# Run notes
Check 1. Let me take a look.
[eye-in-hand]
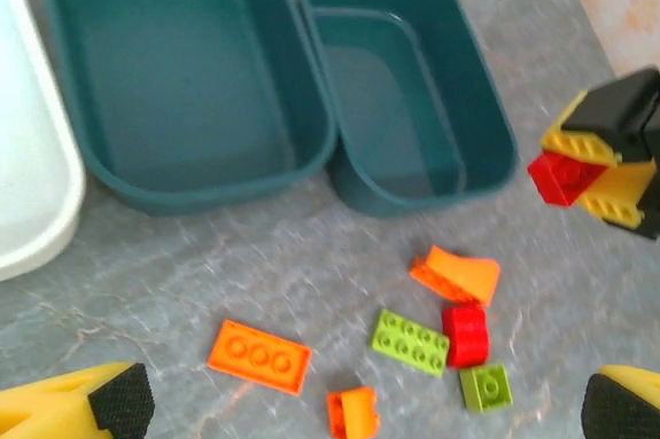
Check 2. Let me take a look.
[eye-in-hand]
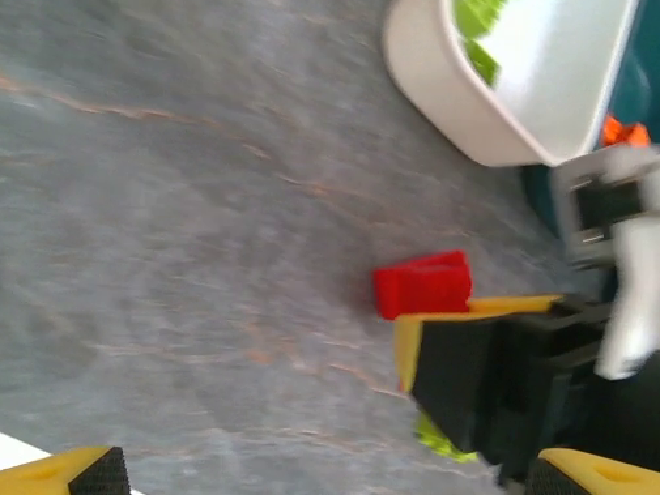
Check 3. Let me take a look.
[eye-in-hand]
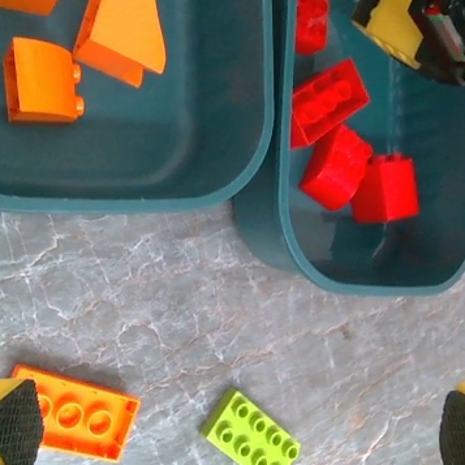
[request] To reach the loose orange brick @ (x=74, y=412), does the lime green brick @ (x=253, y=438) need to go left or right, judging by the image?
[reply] Left
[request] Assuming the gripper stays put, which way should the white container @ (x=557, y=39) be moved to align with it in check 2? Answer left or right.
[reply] Left
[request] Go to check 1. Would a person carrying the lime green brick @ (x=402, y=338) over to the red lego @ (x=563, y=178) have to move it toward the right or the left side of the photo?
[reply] Right
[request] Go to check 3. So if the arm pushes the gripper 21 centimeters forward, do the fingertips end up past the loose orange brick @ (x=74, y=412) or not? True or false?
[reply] True
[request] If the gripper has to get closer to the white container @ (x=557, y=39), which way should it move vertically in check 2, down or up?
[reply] Up
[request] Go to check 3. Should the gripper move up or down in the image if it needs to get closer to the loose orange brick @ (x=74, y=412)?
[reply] Down
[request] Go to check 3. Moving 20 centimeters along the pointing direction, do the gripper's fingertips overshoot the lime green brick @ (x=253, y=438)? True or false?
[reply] True
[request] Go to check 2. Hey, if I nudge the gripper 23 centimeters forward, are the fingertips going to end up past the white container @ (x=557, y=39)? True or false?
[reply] False
